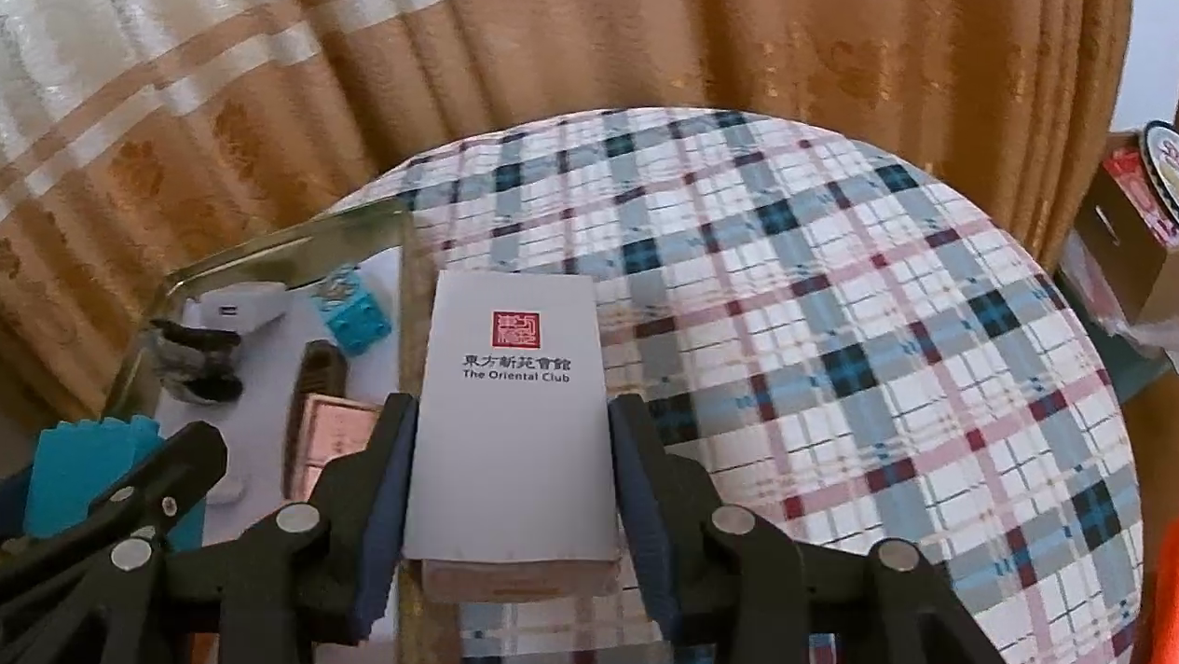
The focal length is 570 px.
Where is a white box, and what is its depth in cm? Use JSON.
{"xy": [511, 513], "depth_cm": 9.7}
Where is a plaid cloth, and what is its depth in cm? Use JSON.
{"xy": [821, 324], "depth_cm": 23.9}
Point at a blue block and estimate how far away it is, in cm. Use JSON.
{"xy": [350, 311], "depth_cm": 30.3}
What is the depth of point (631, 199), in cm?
35.3
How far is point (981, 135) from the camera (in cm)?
49.2
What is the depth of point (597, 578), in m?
0.096
